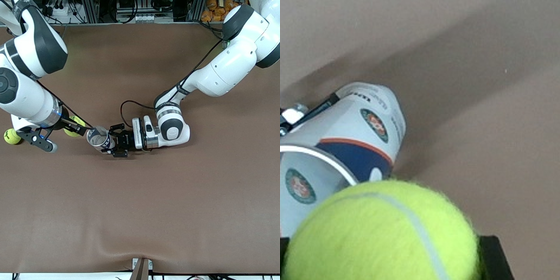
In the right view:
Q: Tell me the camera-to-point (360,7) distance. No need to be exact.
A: About 39 cm.
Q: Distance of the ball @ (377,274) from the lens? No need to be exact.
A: About 12 cm.
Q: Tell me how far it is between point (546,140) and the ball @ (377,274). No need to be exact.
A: About 34 cm.
